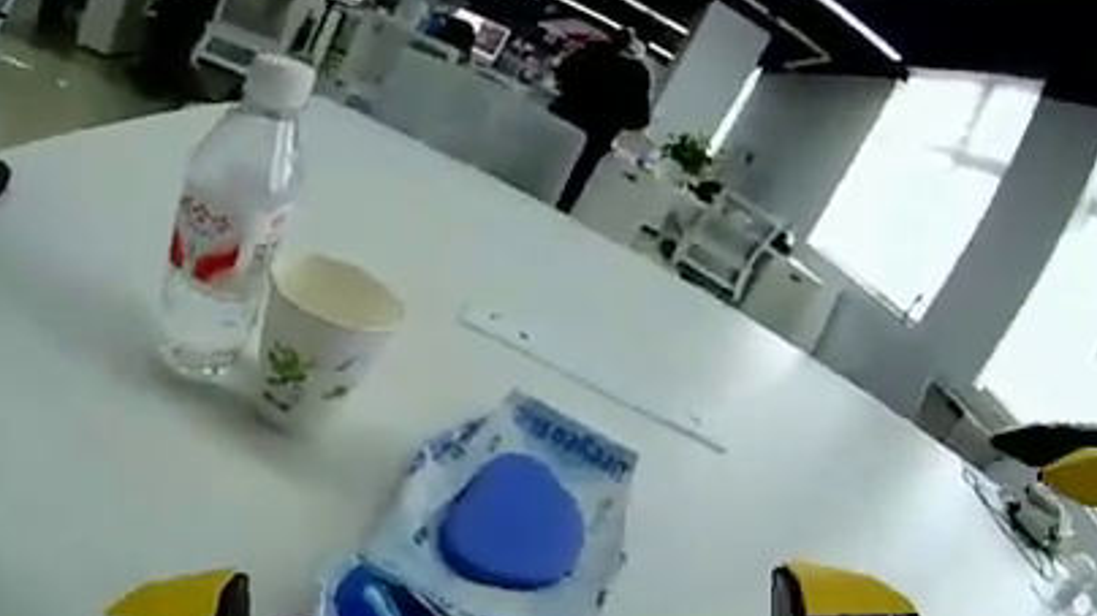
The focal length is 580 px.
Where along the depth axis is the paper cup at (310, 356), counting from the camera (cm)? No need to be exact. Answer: approximately 26 cm
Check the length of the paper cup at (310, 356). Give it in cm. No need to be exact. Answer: approximately 9 cm
